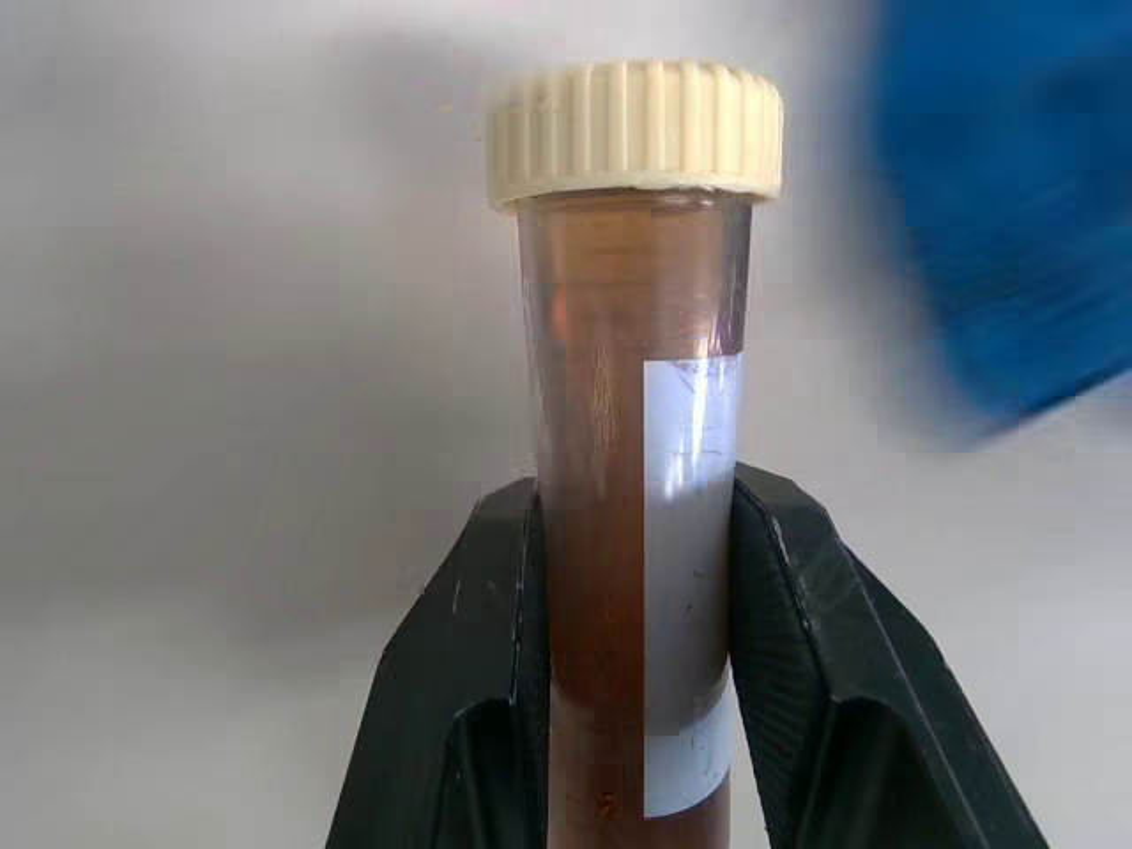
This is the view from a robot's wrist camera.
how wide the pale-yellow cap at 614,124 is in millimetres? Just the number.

12

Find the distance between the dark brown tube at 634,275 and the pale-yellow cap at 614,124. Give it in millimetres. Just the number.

14

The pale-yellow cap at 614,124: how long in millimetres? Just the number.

32

